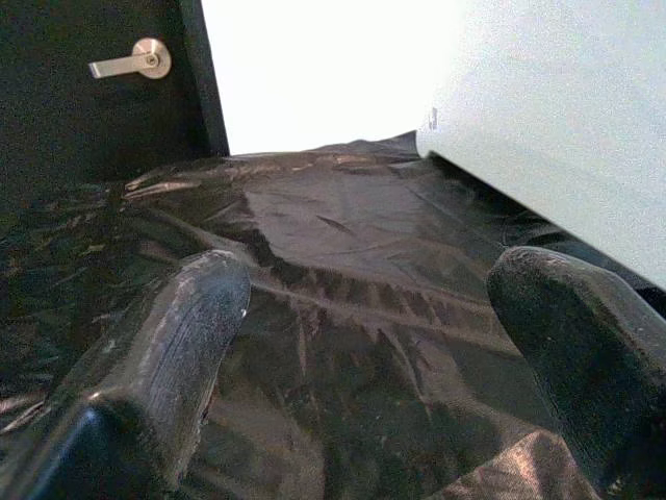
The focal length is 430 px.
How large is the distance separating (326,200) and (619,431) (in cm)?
43.1

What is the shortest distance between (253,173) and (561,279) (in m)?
0.50

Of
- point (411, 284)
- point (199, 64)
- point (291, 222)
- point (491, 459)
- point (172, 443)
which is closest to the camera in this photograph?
point (172, 443)

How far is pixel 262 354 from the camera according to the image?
0.25m

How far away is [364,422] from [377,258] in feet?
0.56

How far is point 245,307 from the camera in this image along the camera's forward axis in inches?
3.84

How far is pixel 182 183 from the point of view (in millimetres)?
513

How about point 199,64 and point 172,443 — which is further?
point 199,64

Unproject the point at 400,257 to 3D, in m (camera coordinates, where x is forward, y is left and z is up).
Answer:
(0.361, -0.053, -0.005)

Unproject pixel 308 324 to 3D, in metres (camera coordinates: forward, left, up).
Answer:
(0.278, 0.019, -0.047)

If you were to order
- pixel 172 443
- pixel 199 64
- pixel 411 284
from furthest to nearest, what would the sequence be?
pixel 199 64
pixel 411 284
pixel 172 443

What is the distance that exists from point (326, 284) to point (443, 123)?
0.35 m

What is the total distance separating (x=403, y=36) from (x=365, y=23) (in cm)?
7.1

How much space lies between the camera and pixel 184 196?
1.597 feet

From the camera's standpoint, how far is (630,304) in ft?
0.22

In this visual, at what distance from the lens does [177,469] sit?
68 millimetres

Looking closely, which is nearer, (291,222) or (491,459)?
(491,459)

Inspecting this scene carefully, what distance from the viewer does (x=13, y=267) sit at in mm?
358

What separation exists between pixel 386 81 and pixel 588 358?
758 mm

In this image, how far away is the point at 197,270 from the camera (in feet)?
0.27

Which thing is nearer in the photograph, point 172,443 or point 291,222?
point 172,443

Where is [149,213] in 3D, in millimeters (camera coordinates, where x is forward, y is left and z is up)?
(450, 199, 42)

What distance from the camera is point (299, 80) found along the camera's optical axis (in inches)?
28.33
